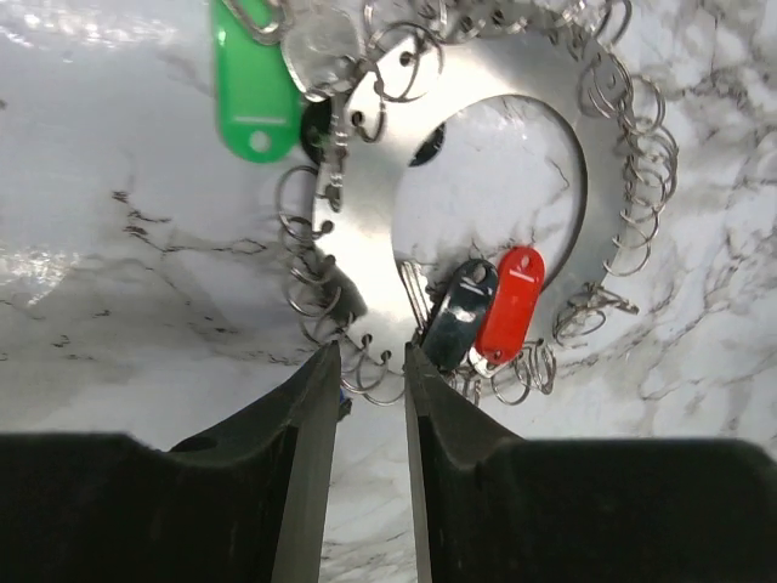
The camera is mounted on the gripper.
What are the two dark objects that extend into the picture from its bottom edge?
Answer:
They are the black fingers of a gripper.
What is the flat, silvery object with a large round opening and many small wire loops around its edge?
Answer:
It is a large metal key ring with many smaller rings attached.
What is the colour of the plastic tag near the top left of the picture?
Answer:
Bright green
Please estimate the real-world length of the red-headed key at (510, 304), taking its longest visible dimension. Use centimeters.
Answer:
about 5.0 cm
